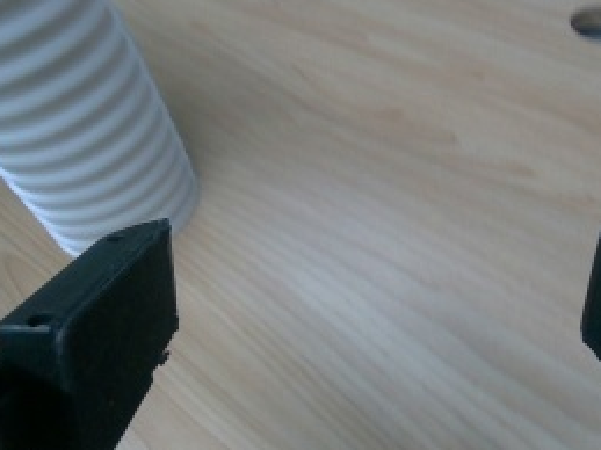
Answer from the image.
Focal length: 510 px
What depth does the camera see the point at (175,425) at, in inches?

8.8 inches

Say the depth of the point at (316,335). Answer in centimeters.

24.0 centimeters

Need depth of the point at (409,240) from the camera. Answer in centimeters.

26.5 centimeters

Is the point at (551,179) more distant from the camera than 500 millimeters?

nope

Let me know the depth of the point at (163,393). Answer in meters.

0.234 meters

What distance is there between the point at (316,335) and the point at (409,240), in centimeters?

7.1 centimeters

